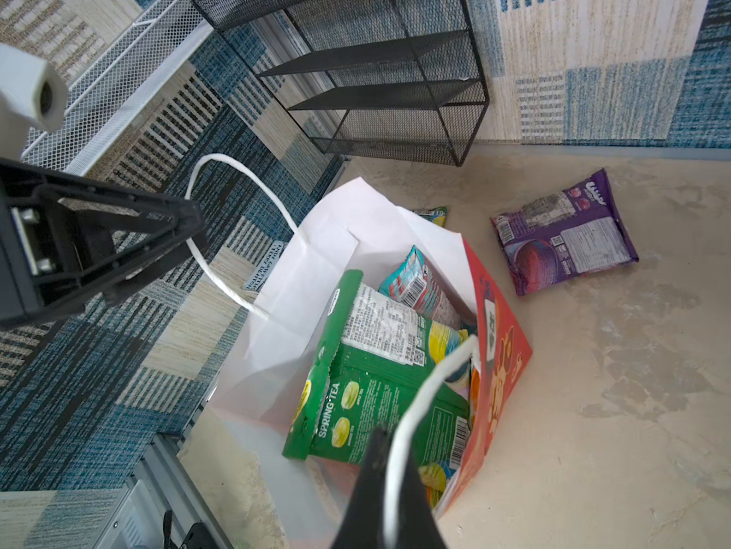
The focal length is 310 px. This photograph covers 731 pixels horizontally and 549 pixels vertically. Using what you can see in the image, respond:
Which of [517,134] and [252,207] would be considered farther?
[252,207]

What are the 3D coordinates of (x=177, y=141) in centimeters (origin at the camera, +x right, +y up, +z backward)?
(-32.6, 21.9, -56.7)

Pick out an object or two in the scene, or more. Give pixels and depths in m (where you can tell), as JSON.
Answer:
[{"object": "purple pouch", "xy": [563, 231], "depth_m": 0.388}, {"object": "white cord handle", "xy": [432, 385]}, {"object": "green pouch", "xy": [370, 380], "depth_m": 0.237}]

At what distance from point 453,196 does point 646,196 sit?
0.888 ft

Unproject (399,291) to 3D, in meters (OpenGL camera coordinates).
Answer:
(0.032, -0.014, -0.280)

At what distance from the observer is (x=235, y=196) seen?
657mm

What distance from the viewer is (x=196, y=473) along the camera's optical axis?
0.56 meters

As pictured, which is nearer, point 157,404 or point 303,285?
point 303,285

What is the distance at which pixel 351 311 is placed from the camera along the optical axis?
0.25m

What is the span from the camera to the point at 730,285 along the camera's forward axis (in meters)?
0.30

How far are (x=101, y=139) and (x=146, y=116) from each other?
117mm

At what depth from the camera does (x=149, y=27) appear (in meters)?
0.47

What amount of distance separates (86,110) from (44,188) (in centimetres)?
41.6

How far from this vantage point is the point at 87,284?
163 mm

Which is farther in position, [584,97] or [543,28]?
[584,97]

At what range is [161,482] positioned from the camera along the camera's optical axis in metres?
0.59

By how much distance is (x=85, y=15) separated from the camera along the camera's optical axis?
1.491 feet

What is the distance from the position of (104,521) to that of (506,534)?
72.6cm
